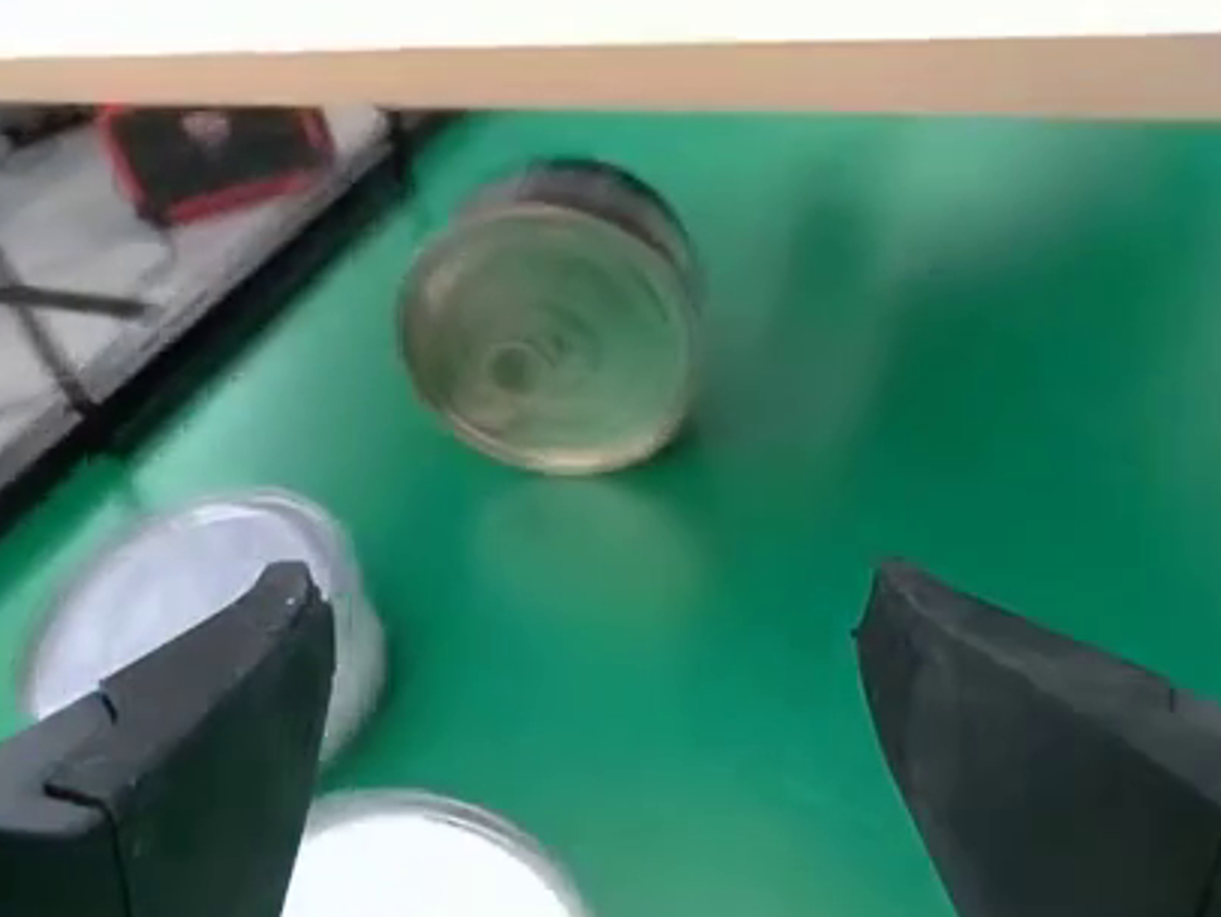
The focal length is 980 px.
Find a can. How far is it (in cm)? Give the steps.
Position in the image: (545, 320)
Endpoints: (550, 160), (550, 473)
Apparent span = 473 − 160 = 313 px
Physical span ≈ 9.3 cm
Depth = focal length × physical span / apparent span = 980 × 9.3 / 313 = 29.1 cm
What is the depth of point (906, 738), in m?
0.094
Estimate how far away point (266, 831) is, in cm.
8.4
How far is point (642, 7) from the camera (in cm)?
16.6
